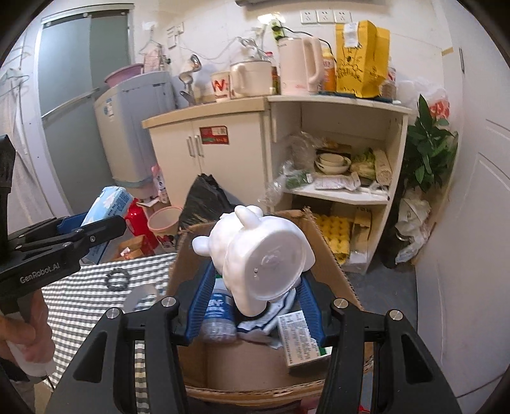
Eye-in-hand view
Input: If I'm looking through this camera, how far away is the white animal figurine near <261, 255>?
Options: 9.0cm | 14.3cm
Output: 9.0cm
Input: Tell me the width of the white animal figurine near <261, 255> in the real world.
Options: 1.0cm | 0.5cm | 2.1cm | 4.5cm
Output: 4.5cm
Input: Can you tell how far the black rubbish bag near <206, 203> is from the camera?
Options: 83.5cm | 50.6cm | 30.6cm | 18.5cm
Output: 83.5cm
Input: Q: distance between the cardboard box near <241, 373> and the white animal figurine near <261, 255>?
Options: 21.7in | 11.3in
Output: 11.3in
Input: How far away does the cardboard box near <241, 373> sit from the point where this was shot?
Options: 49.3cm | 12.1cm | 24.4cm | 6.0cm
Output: 24.4cm
